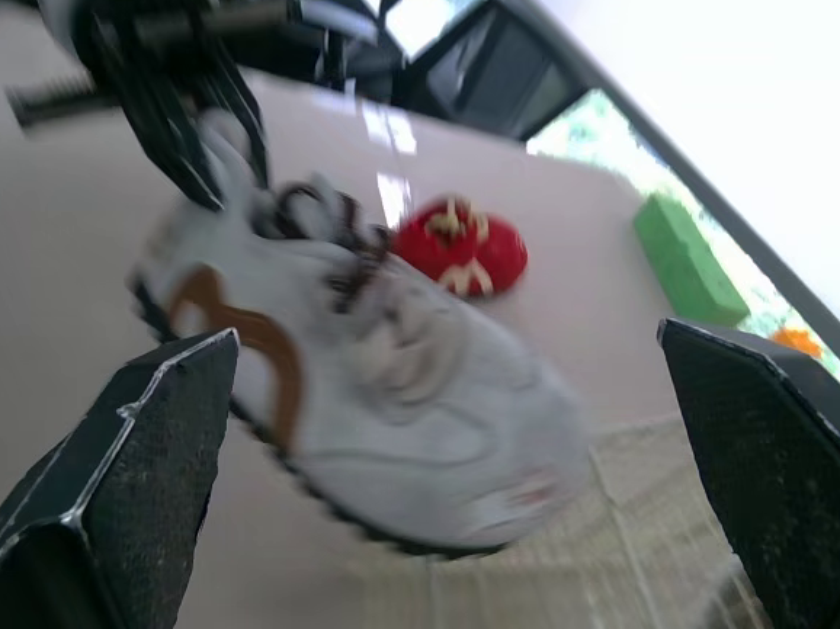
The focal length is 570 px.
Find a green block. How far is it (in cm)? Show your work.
Location: (701, 294)
Endpoints: (660, 281), (709, 250)
Size in pixels = sqrt((709 - 660)^2 + (281 - 250)^2) = 58 px
Physical size ≈ 6.0 cm
Distance from the camera = focal length * physical size / size in pixels = 570 * 6.0 / 58 = 59.0 cm
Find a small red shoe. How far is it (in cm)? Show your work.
Location: (471, 252)
Endpoints: (416, 216), (515, 279)
Size in pixels = sqrt((515 - 416)^2 + (279 - 216)^2) = 117 px
Physical size ≈ 9.7 cm
Distance from the camera = focal length * physical size / size in pixels = 570 * 9.7 / 117 = 47.3 cm
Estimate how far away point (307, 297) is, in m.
0.18
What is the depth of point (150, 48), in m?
0.21
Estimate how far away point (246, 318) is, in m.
0.18
